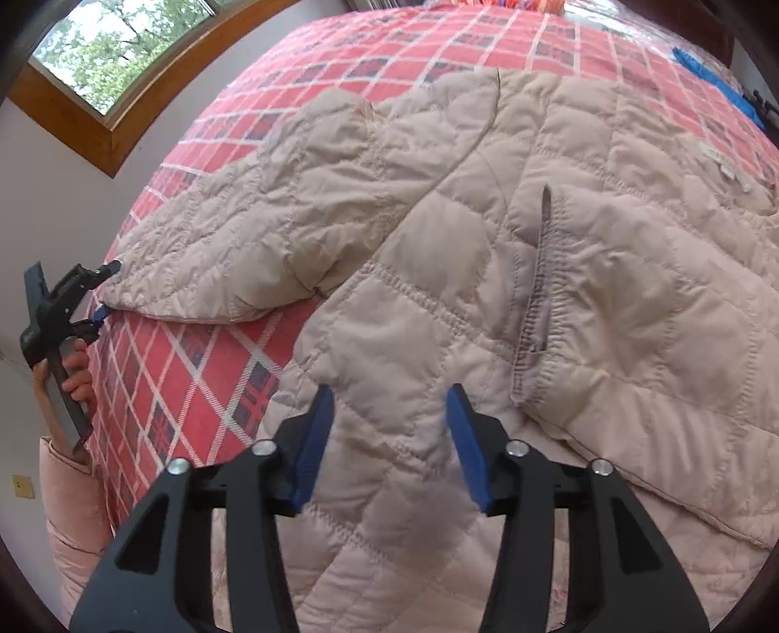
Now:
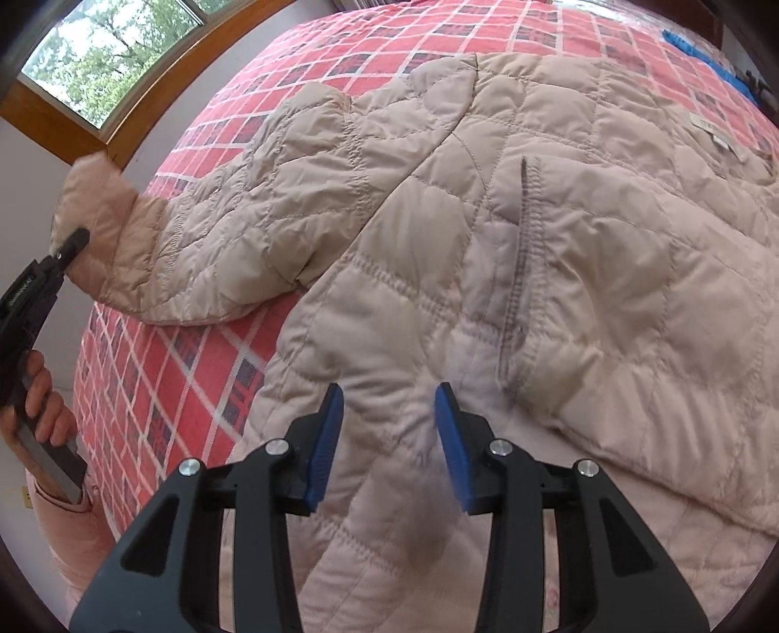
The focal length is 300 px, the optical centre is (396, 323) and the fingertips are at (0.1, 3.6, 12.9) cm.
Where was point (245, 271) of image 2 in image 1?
[264, 276]
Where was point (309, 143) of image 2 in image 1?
[333, 151]
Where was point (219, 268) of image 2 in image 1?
[234, 270]
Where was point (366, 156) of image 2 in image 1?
[390, 168]
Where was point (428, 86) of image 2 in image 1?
[450, 99]
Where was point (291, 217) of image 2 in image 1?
[314, 225]
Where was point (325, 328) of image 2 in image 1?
[342, 336]
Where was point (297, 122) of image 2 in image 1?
[319, 129]
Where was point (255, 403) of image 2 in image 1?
[270, 408]
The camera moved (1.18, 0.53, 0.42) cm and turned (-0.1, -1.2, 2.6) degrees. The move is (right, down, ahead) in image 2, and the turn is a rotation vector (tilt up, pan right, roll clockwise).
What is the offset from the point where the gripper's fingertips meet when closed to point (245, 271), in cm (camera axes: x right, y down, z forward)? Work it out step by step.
Match in image 1: (264, 276)
Lens distortion: too large to triangulate
Depth: about 14.4 cm
Right of the camera: about -8.0 cm
Down from the camera: about -2.8 cm
From the fingertips = (right, down, depth) - fingertips = (-8.0, -2.8, 14.4) - (0.1, 3.6, 12.9) = (-8.1, -6.4, 1.5) cm
Between the fingers? no
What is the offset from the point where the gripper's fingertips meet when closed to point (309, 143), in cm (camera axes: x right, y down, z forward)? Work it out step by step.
Match in image 1: (333, 151)
Lens distortion: too large to triangulate
Depth: about 14.3 cm
Right of the camera: about -4.9 cm
Down from the camera: about -10.2 cm
From the fingertips = (right, down, depth) - fingertips = (-4.9, -10.2, 14.3) - (0.1, 3.6, 12.9) = (-5.0, -13.8, 1.4) cm
Between the fingers? no
